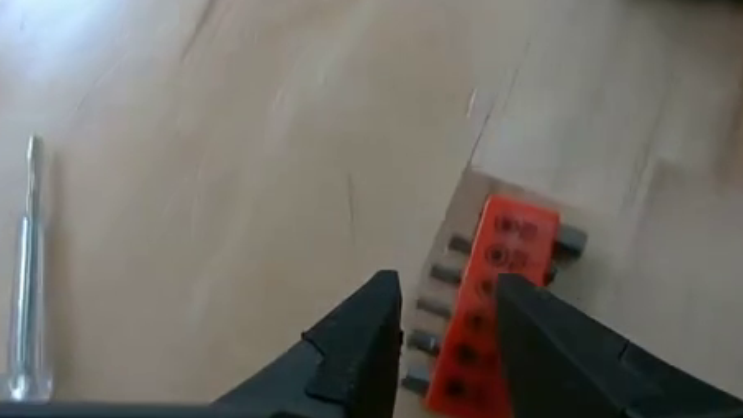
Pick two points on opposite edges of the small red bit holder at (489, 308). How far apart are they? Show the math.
Physical size ≈ 4.7 cm
Edges: (442, 414), (530, 205)
Apparent size = √((530 - 442)² + (414 - 205)²) = 227 px
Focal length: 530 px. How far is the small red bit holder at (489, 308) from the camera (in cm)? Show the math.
Depth = focal length × physical size / apparent size = 530 × 4.7 / 227 = 11.0 cm
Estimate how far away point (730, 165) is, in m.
0.133
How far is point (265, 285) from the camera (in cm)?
13.0
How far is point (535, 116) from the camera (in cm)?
14.0
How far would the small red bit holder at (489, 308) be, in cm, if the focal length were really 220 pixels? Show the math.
Depth = focal length × physical size / apparent size = 220 × 4.7 / 227 = 4.6 cm
